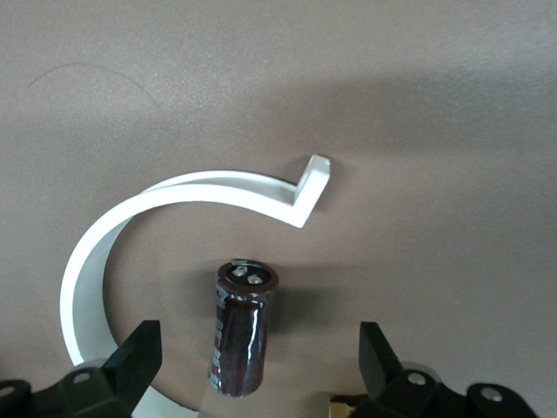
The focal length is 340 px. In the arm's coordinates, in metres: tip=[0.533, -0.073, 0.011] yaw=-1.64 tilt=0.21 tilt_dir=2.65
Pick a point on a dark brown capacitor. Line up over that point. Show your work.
Dark brown capacitor: pixel (244, 328)
Where the gripper would land: (260, 340)
Error right in the picture ≈ -0.005 m
Error up in the picture ≈ 0.012 m
Picture right, in the arm's axes = (cos(yaw), sin(yaw)) = (cos(-1.64), sin(-1.64)) = (-0.069, -0.998)
Picture up, in the arm's axes = (-sin(yaw), cos(yaw)) = (0.998, -0.069)
Move = error right × picture right + error up × picture up = -0.005 × (-0.069, -0.998) + 0.012 × (0.998, -0.069) = (0.012, 0.004) m
Target = tip + move = (0.533, -0.073) + (0.012, 0.004) = (0.545, -0.069) m
Distance to move = √(0.012² + 0.004²) = 0.013 m
Already lined up (within 0.02 m)? 0.013 < 0.02, so yes
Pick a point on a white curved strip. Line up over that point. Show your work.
White curved strip: pixel (175, 193)
Where the gripper would land: (260, 340)
Error right in the picture ≈ -0.030 m
Error up in the picture ≈ 0.075 m
Picture right, in the arm's axes = (cos(yaw), sin(yaw)) = (cos(-1.64), sin(-1.64)) = (-0.069, -0.998)
Picture up, in the arm's axes = (-sin(yaw), cos(yaw)) = (0.998, -0.069)
Move = error right × picture right + error up × picture up = -0.030 × (-0.069, -0.998) + 0.075 × (0.998, -0.069) = (0.077, 0.025) m
Target = tip + move = (0.533, -0.073) + (0.077, 0.025) = (0.610, -0.048) m
Distance to move = √(0.077² + 0.025²) = 0.081 m
Already lined up (within 0.02 m)? 0.081 ≥ 0.02, so no
